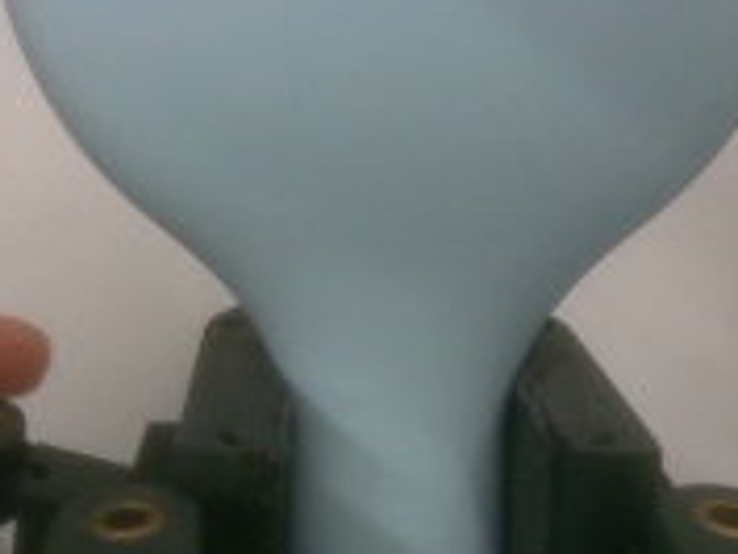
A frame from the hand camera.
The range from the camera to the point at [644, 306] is 21 cm.
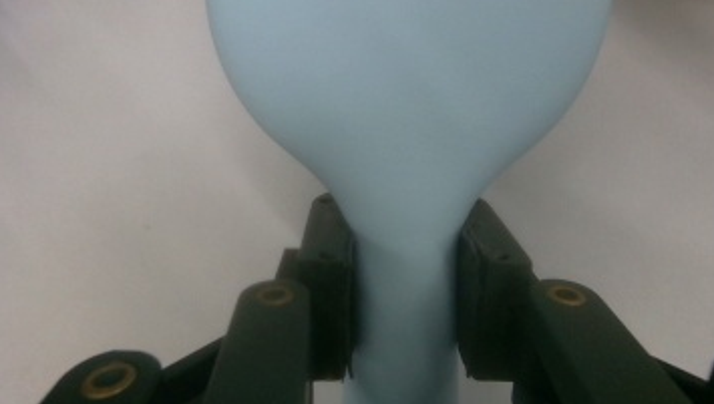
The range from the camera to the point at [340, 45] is 7 cm.
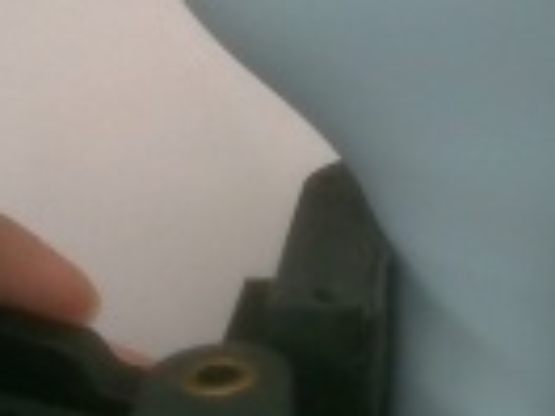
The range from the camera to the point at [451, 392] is 8 cm.
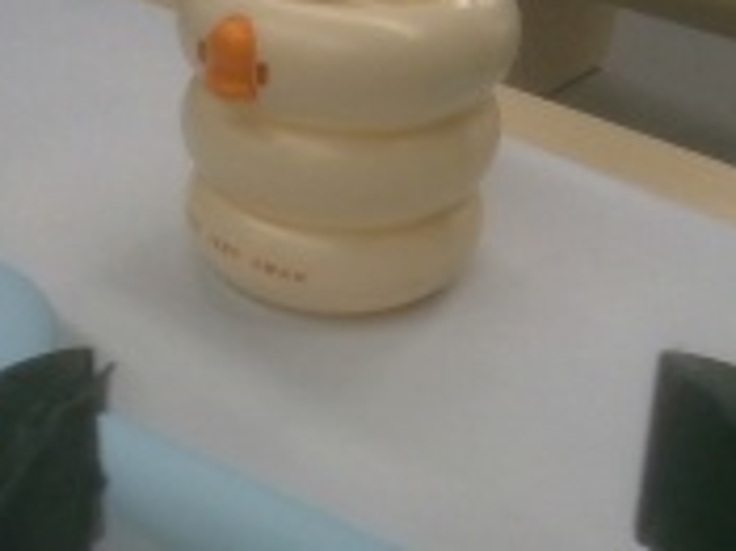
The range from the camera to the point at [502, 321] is 31 cm.
